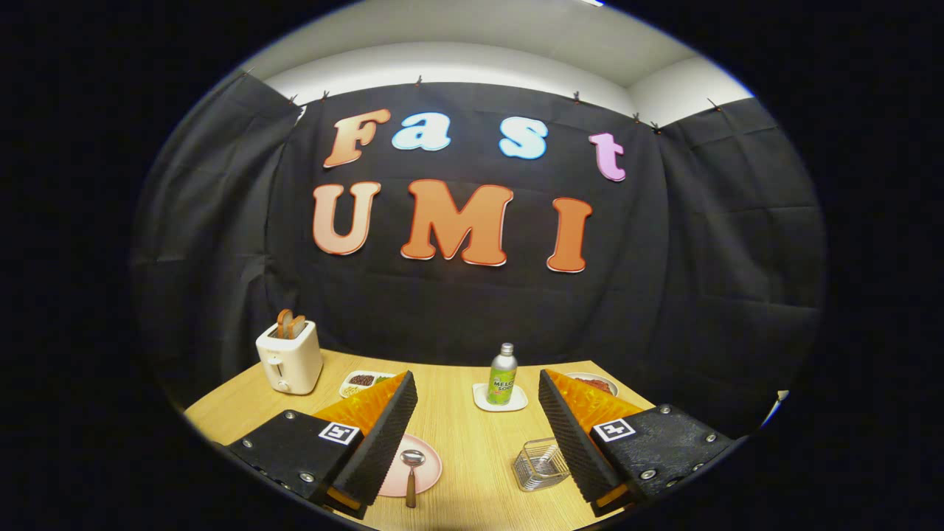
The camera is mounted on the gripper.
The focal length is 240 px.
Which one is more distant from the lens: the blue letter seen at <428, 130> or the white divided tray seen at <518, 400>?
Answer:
My answer is the blue letter.
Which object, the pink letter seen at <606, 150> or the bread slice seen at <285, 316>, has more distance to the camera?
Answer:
The more distant is the pink letter.
